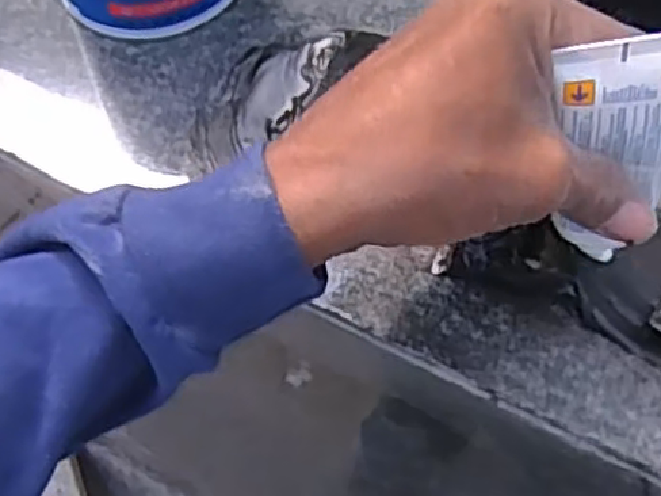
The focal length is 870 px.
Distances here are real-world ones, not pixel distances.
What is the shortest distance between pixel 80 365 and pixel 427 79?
0.460ft

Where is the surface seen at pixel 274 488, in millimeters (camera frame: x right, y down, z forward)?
(-95, 390, 1459)

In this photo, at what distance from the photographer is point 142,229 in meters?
0.26

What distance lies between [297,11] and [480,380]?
213 millimetres

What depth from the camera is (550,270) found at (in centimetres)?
36.3

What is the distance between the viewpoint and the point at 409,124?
25.6 cm

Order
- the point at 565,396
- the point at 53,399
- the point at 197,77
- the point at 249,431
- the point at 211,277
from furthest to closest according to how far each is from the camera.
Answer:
1. the point at 249,431
2. the point at 197,77
3. the point at 565,396
4. the point at 53,399
5. the point at 211,277

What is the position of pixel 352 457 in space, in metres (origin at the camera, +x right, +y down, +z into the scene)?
(0.033, 0.340, 1.472)

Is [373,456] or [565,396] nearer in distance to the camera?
[565,396]

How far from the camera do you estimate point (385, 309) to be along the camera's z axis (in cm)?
35.8

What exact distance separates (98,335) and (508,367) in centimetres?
16.1

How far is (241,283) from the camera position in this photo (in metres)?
0.26

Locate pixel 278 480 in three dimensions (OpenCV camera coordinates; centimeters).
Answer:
(-8.9, 37.7, 146.0)

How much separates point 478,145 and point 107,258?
0.12 metres

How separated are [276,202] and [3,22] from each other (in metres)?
0.27

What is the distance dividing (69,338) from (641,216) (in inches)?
7.70

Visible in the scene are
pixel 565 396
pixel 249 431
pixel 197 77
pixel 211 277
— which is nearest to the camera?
pixel 211 277

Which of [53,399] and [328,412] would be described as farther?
[328,412]

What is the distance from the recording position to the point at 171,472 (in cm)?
141.4

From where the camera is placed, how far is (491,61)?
0.26m

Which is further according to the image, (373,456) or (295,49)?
(373,456)

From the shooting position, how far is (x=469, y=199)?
10.31 inches

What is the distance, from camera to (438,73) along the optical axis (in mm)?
257
